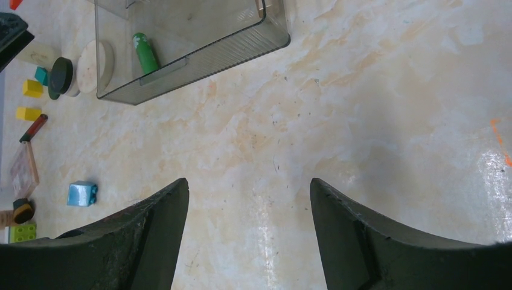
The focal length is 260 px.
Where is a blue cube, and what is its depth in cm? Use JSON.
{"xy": [82, 191], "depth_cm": 37.6}
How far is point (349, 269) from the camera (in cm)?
8.9
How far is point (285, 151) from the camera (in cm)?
23.3
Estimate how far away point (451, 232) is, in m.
0.166
